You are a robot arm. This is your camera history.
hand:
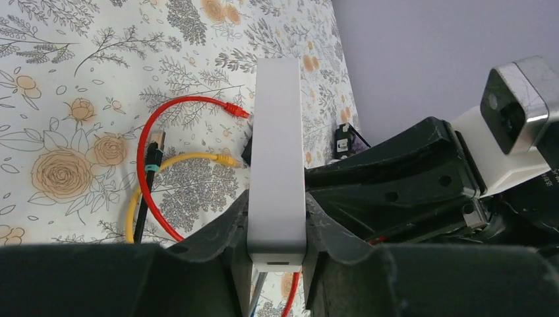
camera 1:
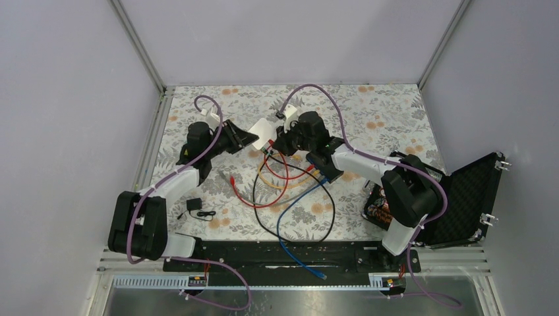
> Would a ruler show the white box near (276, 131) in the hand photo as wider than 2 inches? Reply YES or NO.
NO
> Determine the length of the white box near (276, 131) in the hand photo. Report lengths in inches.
I make the white box near (276, 131) in the hand photo about 4.0 inches.
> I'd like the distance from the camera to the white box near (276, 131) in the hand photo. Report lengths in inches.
5.0 inches or so.
